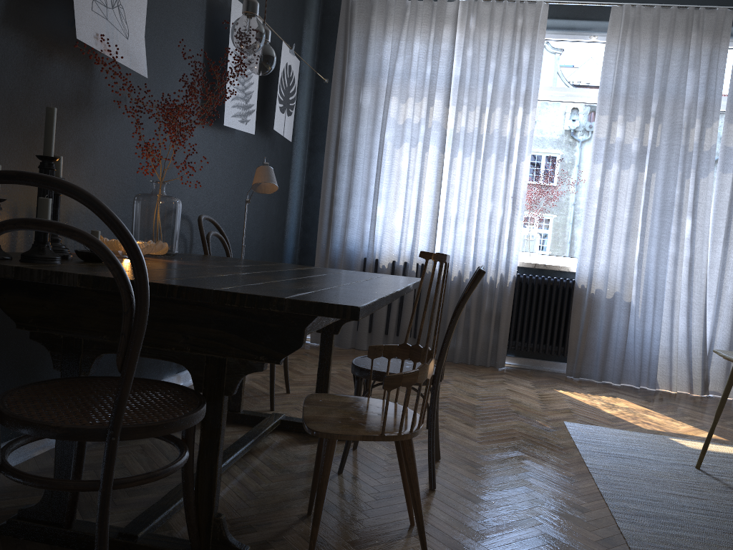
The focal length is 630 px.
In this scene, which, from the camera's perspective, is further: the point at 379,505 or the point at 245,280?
the point at 379,505

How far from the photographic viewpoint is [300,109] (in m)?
4.97

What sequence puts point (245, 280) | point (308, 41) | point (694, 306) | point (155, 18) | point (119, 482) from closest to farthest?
point (119, 482) < point (245, 280) < point (155, 18) < point (694, 306) < point (308, 41)

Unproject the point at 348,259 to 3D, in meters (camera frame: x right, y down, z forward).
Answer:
(-0.14, -0.21, 5.12)

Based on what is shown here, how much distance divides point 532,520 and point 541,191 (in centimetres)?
356

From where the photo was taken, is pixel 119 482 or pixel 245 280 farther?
pixel 245 280

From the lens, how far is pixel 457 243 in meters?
4.90

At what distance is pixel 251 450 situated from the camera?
8.22 feet

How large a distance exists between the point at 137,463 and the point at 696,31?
465 centimetres

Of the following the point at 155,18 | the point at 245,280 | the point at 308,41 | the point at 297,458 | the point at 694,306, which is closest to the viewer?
the point at 245,280

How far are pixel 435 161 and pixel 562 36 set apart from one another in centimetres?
146

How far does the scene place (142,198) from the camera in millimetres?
2381

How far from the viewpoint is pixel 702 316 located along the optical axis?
4618 millimetres

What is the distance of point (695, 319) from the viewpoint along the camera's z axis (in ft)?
15.0

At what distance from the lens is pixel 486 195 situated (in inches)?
191

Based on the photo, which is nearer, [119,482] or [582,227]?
[119,482]

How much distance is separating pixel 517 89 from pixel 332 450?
382cm

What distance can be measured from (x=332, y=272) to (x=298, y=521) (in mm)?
1022

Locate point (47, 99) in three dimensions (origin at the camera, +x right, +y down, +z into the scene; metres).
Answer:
(-1.07, -0.63, 2.14)

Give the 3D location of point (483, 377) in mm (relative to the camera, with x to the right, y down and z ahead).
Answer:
(830, 651, 4499)

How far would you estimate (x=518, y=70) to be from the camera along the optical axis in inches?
187

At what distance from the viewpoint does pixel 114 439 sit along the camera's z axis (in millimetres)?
1213

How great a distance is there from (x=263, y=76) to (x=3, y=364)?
2.64 meters
